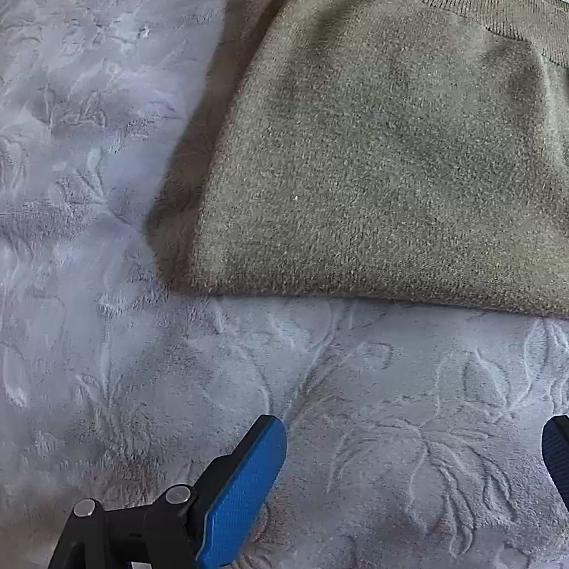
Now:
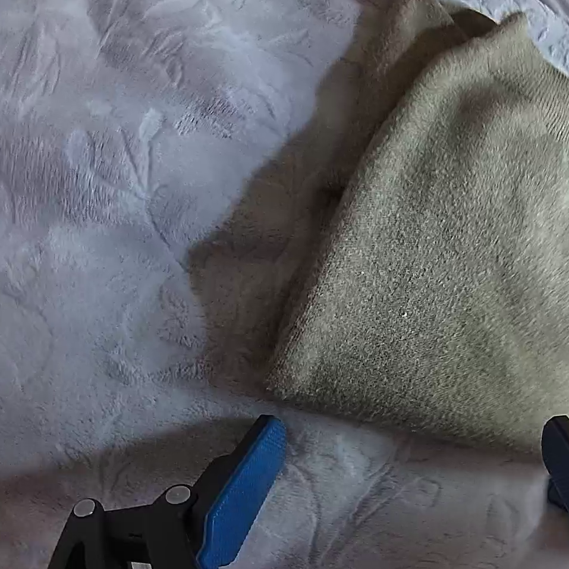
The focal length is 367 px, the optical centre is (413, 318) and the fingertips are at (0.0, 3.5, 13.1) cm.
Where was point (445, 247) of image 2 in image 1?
[324, 135]
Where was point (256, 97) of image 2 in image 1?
[157, 104]
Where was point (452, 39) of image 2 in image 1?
out of view
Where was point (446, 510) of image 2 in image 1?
[402, 371]
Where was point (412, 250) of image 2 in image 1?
[290, 148]
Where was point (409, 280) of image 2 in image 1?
[294, 170]
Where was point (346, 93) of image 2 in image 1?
[228, 66]
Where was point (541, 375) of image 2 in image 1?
[486, 218]
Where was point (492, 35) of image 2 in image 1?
out of view
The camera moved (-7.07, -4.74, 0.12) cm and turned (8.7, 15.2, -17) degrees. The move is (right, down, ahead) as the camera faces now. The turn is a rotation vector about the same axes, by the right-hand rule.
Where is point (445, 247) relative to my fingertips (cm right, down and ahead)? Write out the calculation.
Same point in image 1: (324, 135)
Lens distortion: large, but it mostly cancels out here
Without the rotation = (324, 135) rotated by (-8.7, -15.2, 17) degrees = (276, 156)
Disparity in x = 276 - 445 = -169 px
Pixels from centre = 276 - 413 = -137 px
Depth = (focal length * move right - pixels from centre * move ahead) / disparity = (367 * (-7.07) - (-137) * 0.12) / (-169) = (-2594.69 - (-16.44)) / (-169) = -2578.25 / (-169) = 15.3 cm
Right of the camera = (x - centre x) * depth / focal length = (445 - 413) * 15.3 / 367 = 1.3 cm
Down from the camera = (y - centre y) * depth / focal length = (247 - 318) * 15.3 / 367 = -3.0 cm
From the fingertips = (right, down, depth) - fingertips = (1.3, -3.0, 15.3) - (0.0, 3.5, 13.1) = (1.3, -6.5, 2.2) cm
Between the fingers? no
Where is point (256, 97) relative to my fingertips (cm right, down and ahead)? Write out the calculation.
Same point in image 1: (157, 104)
Lens distortion: too large to triangulate
Depth ≈ 11.9 cm
Right of the camera ≈ -6.4 cm
Down from the camera ≈ -9.0 cm
From the fingertips = (right, down, depth) - fingertips = (-6.4, -9.0, 11.9) - (0.0, 3.5, 13.1) = (-6.4, -12.5, -1.2) cm
Between the fingers? no
